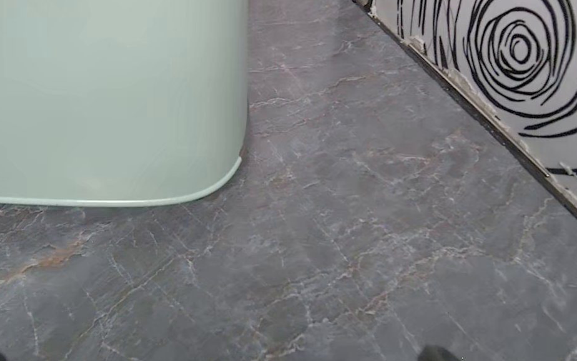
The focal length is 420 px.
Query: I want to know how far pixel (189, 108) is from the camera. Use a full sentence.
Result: Pixel (189, 108) is at a depth of 0.187 m.
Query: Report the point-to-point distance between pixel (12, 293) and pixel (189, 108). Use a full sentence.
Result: The estimated distance from pixel (189, 108) to pixel (12, 293) is 0.129 m.
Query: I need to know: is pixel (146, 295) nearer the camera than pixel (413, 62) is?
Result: Yes
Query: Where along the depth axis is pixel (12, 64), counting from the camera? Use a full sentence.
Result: The camera is separated from pixel (12, 64) by 0.157 m.
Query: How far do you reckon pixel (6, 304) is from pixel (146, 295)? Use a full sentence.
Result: The distance from pixel (6, 304) to pixel (146, 295) is 0.070 m.
